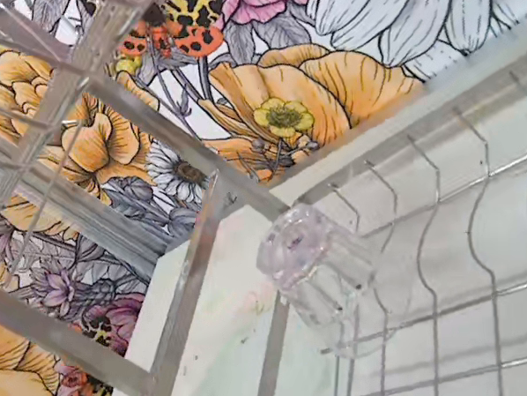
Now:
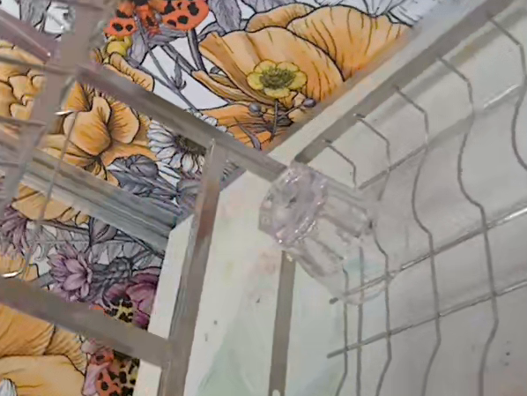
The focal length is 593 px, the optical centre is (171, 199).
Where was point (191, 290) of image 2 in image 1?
[180, 323]
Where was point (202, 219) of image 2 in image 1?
[198, 249]
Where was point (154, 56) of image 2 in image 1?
[162, 79]
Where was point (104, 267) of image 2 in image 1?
[87, 287]
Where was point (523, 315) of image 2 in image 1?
[524, 391]
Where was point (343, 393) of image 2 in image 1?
out of view
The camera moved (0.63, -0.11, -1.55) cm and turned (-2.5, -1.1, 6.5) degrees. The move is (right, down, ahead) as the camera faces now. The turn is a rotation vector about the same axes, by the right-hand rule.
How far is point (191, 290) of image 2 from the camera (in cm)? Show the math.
Match in image 1: (180, 323)
Lens distortion: small, but non-square pixels can throw off triangulation
Depth by eye ~ 36.8 cm
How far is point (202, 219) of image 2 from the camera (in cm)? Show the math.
Match in image 1: (198, 249)
Lens distortion: small
Corrected for the turn = (198, 249) rotated by (2.5, 1.1, -6.5) degrees = (213, 219)
Disparity in x = 213 - 202 = 11 px
Pixels from centre = 213 - 171 = 42 px
Depth = (focal length * move right - pixels from centre * move ahead) / disparity = (593 * 0.63 - 42 * (-1.55)) / 11 = (373.59 - (-65.1)) / 11 = 438.69 / 11 = 39.9 cm
